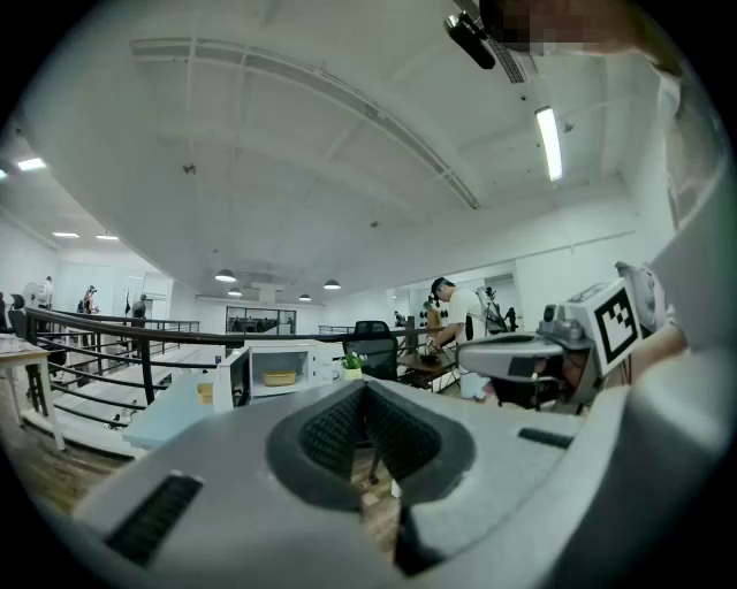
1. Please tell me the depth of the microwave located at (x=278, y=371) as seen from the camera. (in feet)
2.8
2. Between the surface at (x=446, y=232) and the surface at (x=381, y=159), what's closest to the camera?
surface at (x=381, y=159)
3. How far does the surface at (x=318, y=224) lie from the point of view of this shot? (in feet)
13.3
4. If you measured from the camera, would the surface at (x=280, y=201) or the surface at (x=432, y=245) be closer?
surface at (x=280, y=201)
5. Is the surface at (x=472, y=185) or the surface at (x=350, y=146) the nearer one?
surface at (x=350, y=146)
